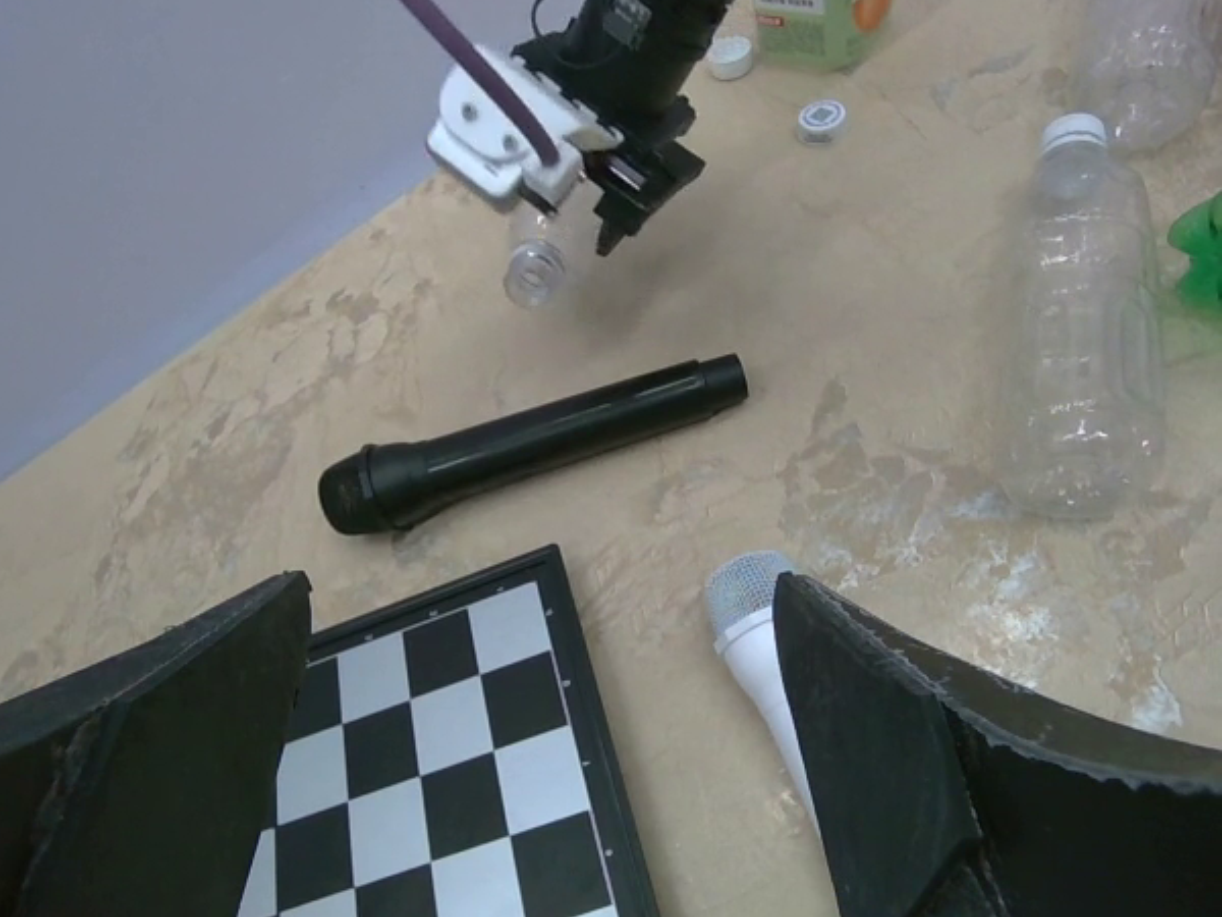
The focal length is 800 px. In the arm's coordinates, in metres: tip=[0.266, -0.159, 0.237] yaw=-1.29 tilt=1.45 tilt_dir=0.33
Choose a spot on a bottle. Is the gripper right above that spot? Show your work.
Bottle: at (1084, 382)
Going straight down, the gripper lands at: (726, 812)
Gap right in the image ~ 0.175 m
Gap up in the image ~ 0.151 m
Image right, in the arm's axes = (cos(yaw), sin(yaw)) = (cos(-1.29), sin(-1.29)) = (0.277, -0.961)
Image up, in the arm's axes = (-sin(yaw), cos(yaw)) = (0.961, 0.277)
Move = gap right * image right + gap up * image up = 0.175 * (0.277, -0.961) + 0.151 * (0.961, 0.277) = (0.194, -0.126) m
Goal = tip + move = (0.266, -0.159) + (0.194, -0.126) = (0.460, -0.285) m
Length of the move = sqrt(0.194**2 + (-0.126)**2) = 0.231 m
Lined up (within 0.02 m)? 0.231 >= 0.02, so no
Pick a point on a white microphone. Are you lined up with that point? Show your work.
White microphone: at (740, 589)
Going straight down, the gripper lands at: (726, 812)
Gap right in the image ~ 0.021 m
Gap up in the image ~ 0.075 m
Image right, in the arm's axes = (cos(yaw), sin(yaw)) = (cos(-1.29), sin(-1.29)) = (0.277, -0.961)
Image up, in the arm's axes = (-sin(yaw), cos(yaw)) = (0.961, 0.277)
Move = gap right * image right + gap up * image up = 0.021 * (0.277, -0.961) + 0.075 * (0.961, 0.277) = (0.078, 0.001) m
Goal = tip + move = (0.266, -0.159) + (0.078, 0.001) = (0.344, -0.158) m
Length of the move = sqrt(0.078**2 + 0.001**2) = 0.078 m
Lined up (within 0.02 m)? 0.078 >= 0.02, so no
